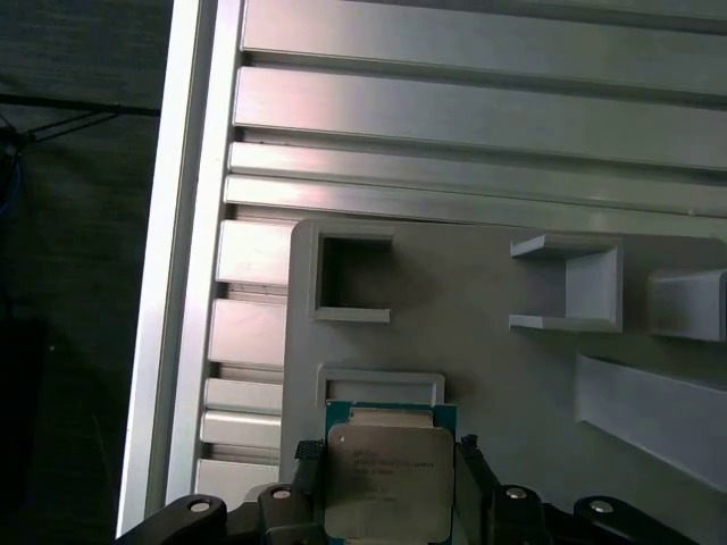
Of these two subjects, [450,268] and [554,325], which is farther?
[450,268]

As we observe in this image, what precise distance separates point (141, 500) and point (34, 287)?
3.614 ft

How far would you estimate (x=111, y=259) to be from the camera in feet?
3.57

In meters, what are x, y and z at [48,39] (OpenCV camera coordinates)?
(-0.795, -0.605, 1.132)

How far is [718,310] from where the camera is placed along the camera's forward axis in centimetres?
18.0

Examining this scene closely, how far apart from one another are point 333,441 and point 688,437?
117mm

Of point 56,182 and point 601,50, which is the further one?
point 56,182

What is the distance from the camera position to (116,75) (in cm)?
112.6

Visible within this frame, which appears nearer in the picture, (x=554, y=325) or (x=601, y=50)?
(x=554, y=325)

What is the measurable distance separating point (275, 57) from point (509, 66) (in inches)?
4.78

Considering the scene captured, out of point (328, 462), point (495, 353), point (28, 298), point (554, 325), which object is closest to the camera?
point (328, 462)

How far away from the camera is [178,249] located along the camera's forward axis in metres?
0.23

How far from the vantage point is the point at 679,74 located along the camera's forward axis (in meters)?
0.23

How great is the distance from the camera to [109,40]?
1132mm

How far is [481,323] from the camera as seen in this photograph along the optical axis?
0.716 feet

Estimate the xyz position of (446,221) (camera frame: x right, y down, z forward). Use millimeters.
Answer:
(43, -28, 228)

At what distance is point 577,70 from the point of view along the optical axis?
23.1 cm

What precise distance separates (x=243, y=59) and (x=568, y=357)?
22.4 centimetres

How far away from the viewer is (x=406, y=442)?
147 millimetres

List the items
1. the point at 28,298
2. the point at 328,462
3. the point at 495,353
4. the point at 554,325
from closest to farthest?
the point at 328,462 < the point at 554,325 < the point at 495,353 < the point at 28,298

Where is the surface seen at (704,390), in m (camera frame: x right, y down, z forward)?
(0.108, 0.035, 0.139)

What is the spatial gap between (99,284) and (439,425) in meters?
1.14

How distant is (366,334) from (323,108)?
0.12 m
